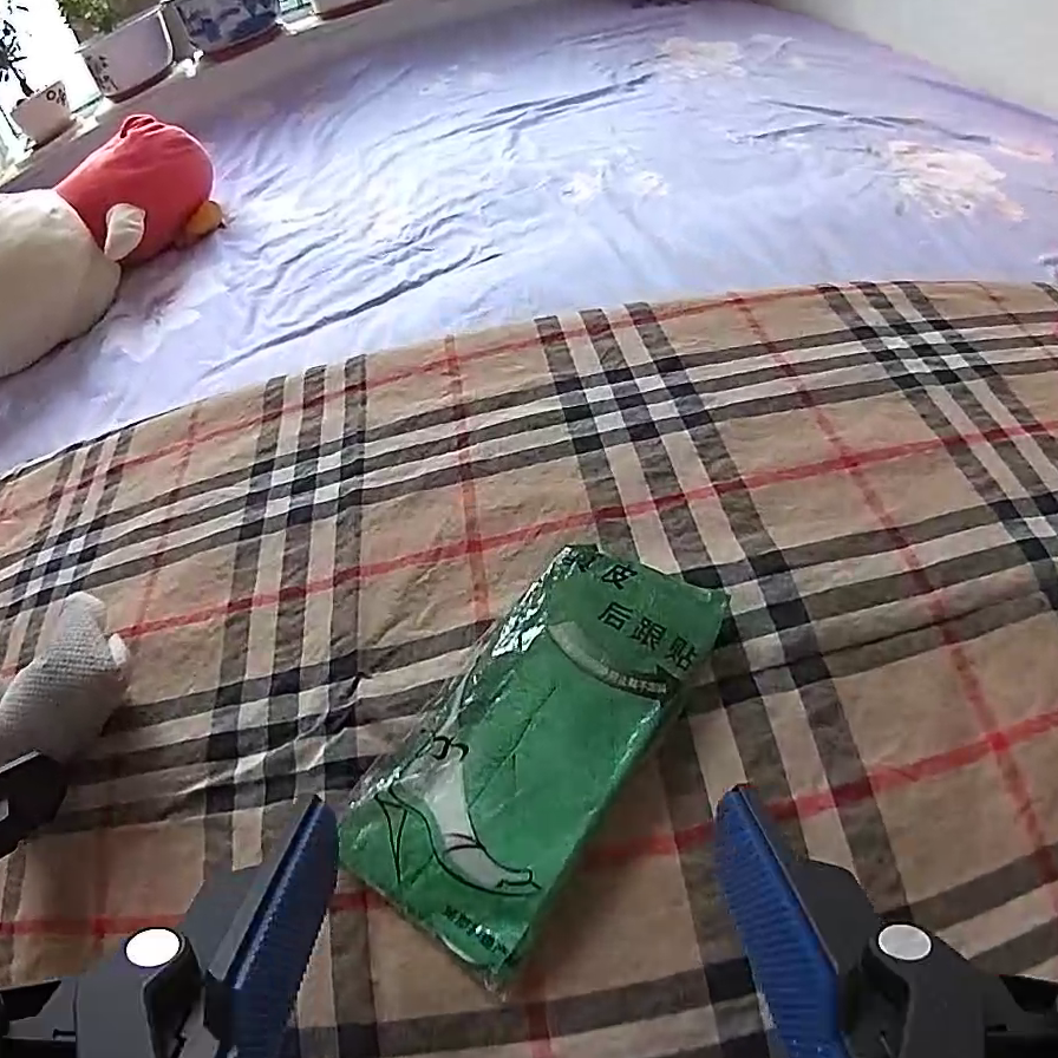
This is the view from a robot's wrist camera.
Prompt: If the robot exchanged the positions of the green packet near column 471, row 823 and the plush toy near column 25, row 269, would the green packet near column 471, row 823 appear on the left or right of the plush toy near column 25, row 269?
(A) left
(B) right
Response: (A) left

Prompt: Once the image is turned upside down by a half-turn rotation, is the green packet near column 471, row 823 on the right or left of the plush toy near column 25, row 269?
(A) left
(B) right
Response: (A) left

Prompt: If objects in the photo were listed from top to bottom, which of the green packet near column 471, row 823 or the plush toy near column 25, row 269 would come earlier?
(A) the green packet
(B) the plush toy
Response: (B) the plush toy

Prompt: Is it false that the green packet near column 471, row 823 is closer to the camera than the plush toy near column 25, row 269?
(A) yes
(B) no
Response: (B) no

